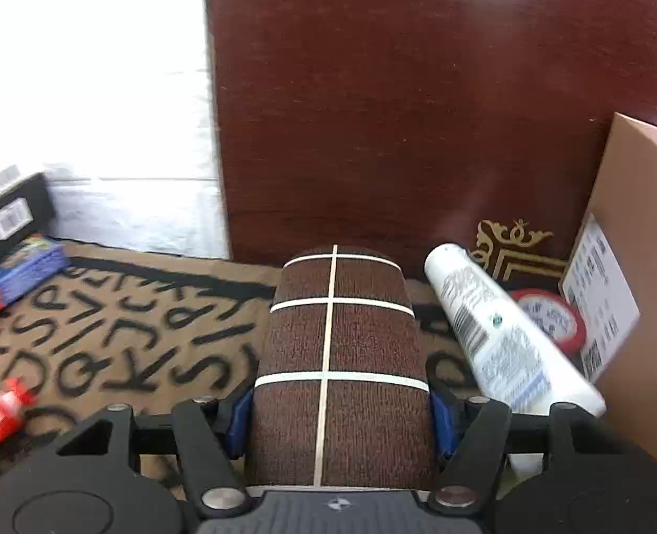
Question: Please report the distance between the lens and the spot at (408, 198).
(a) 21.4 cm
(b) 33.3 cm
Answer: a

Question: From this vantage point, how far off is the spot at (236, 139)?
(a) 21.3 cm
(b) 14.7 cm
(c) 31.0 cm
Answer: a

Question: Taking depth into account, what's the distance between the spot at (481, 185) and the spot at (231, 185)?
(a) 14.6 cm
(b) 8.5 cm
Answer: a

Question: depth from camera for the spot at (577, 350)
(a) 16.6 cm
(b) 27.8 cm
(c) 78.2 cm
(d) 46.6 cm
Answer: a

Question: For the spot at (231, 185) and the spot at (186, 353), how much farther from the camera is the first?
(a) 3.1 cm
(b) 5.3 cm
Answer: b

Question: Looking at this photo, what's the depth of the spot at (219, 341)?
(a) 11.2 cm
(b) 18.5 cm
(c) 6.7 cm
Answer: b

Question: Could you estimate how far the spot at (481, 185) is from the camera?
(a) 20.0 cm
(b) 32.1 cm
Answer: a

